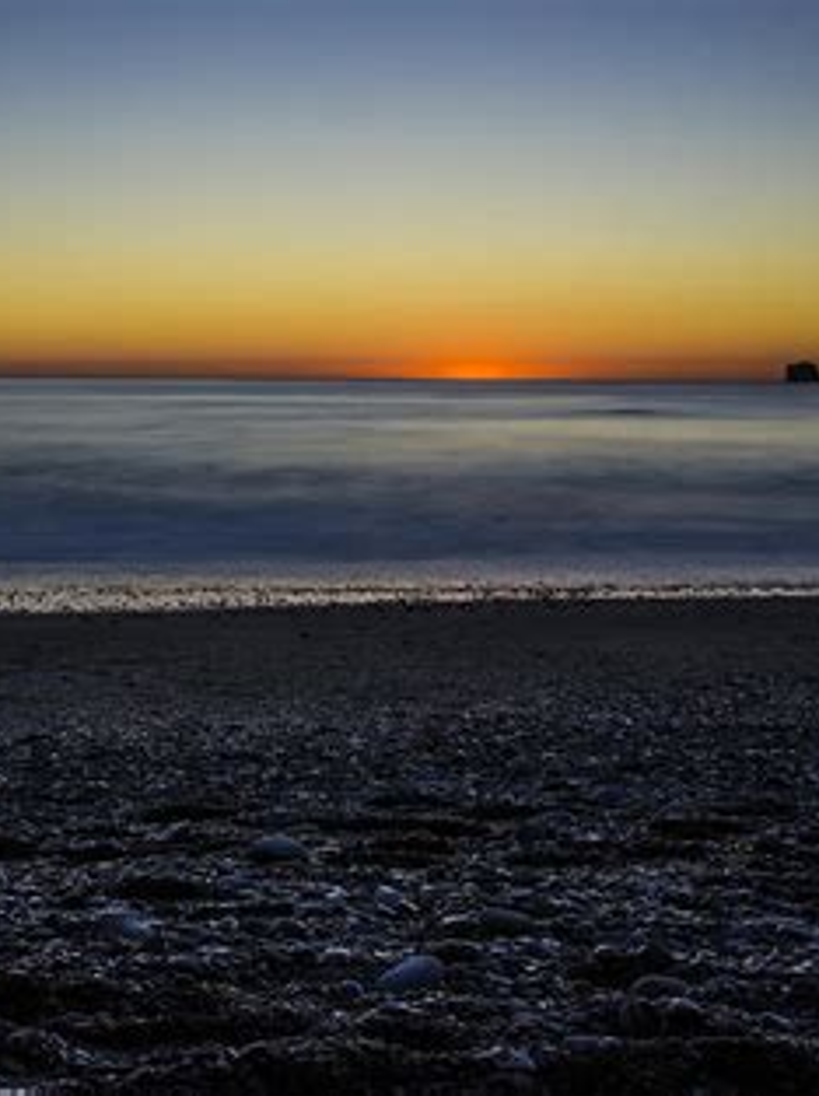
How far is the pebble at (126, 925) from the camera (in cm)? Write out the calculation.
Edge pixels: (96, 922), (155, 929)
Real size ≈ 21.0 cm
Apparent size = √((155 - 96)² + (929 - 922)²) = 59 px
Focal length ≈ 1490 px
Depth = focal length × real size / apparent size = 1490 × 21.0 / 59 = 530.3 cm
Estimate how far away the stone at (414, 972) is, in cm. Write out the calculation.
Edge pixels: (377, 979), (443, 968)
Real size ≈ 21.7 cm
Apparent size = √((443 - 377)² + (979 - 968)²) = 67 px
Depth = focal length × real size / apparent size = 1490 × 21.7 / 67 = 482.6 cm
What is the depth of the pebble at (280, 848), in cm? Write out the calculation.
Edge pixels: (251, 849), (306, 848)
Real size ≈ 24.3 cm
Apparent size = √((306 - 251)² + (849 - 848)²) = 55 px
Depth = focal length × real size / apparent size = 1490 × 24.3 / 55 = 658.3 cm
